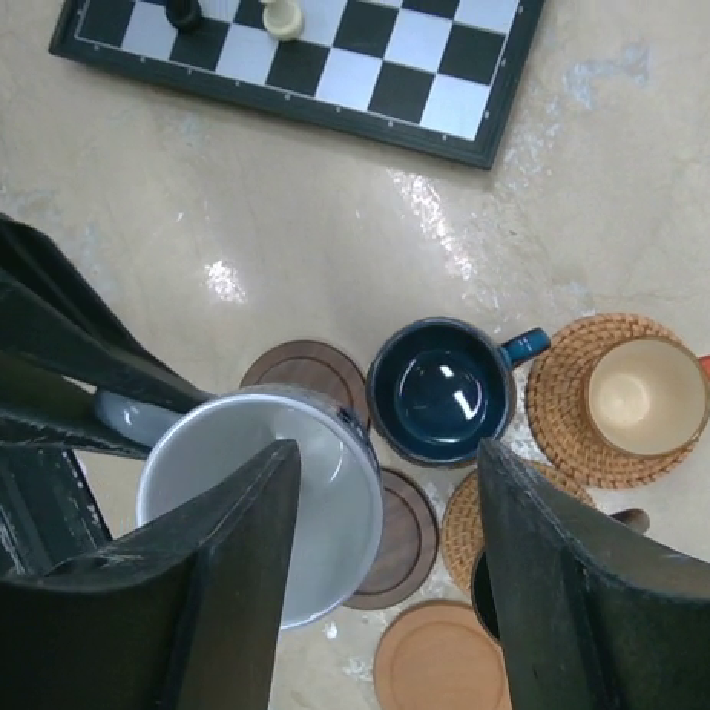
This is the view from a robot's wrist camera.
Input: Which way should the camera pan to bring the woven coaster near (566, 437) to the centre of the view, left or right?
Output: right
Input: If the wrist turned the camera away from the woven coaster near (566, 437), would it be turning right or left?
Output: left
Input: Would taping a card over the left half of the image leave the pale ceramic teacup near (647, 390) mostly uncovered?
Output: yes
